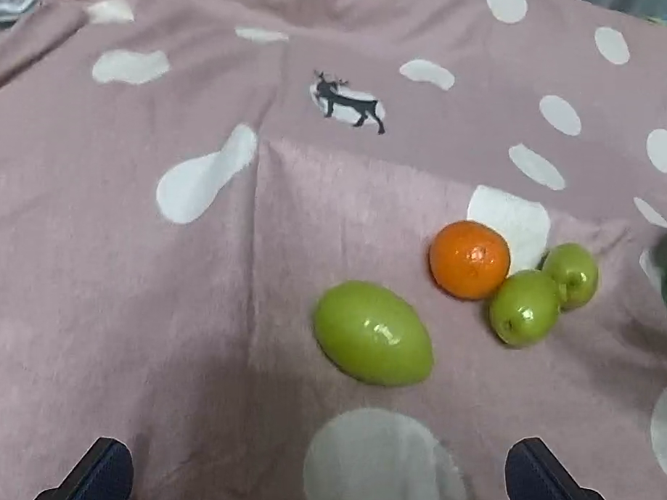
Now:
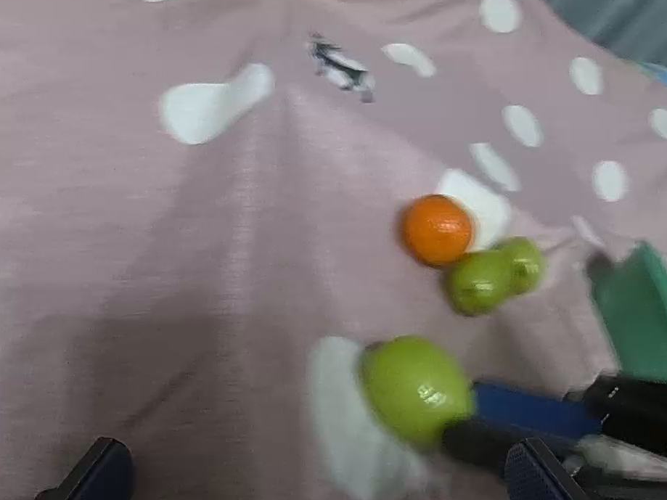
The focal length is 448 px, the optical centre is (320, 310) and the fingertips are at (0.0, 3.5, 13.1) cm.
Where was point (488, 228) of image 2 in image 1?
[528, 242]
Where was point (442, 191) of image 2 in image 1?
[467, 215]
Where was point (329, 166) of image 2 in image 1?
[334, 219]
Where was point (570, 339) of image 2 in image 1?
[641, 343]
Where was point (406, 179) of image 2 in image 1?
[425, 212]
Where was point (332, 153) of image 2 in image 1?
[337, 203]
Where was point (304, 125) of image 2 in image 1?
[301, 181]
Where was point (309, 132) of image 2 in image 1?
[307, 187]
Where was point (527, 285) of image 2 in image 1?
[582, 296]
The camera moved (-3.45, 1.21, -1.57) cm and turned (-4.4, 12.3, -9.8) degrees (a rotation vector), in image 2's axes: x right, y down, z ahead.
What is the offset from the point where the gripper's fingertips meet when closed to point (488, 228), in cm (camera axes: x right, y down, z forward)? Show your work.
Match in image 1: (528, 242)
Lens distortion: too large to triangulate
Depth ≈ 30.2 cm
Right of the camera ≈ 12.0 cm
Down from the camera ≈ -5.9 cm
From the fingertips = (right, down, depth) − fingertips = (12.0, -5.9, 30.2) − (0.0, 3.5, 13.1) = (12.0, -9.4, 17.1) cm
Would closing now pinch that exact spot? no
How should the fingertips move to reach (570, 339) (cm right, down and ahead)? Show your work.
Match in image 1: (641, 343)
Lens distortion: too large to triangulate
Depth ≈ 29.0 cm
Right of the camera ≈ 18.2 cm
Down from the camera ≈ 2.1 cm
From the fingertips = (right, down, depth) − fingertips = (18.2, 2.1, 29.0) − (0.0, 3.5, 13.1) = (18.2, -1.4, 15.9) cm
Would closing now pinch that exact spot? no
